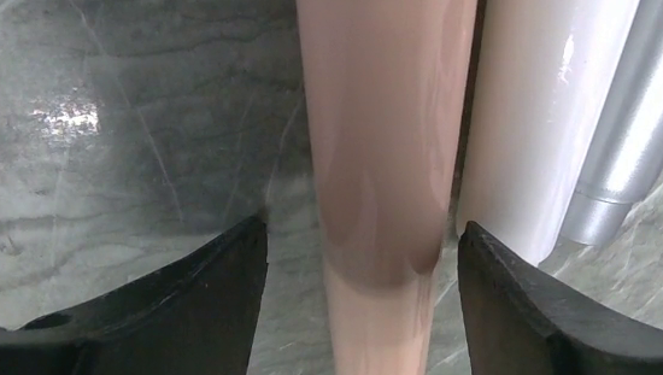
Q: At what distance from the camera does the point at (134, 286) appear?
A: 0.098 meters.
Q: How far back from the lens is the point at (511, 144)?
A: 0.124 meters.
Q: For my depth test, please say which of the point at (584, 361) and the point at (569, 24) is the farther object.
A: The point at (569, 24).
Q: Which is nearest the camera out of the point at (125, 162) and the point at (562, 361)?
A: The point at (562, 361).
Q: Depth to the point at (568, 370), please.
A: 0.061 meters.
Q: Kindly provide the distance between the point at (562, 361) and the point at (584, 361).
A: 0.007 meters.
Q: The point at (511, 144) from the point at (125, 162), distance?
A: 0.095 meters.
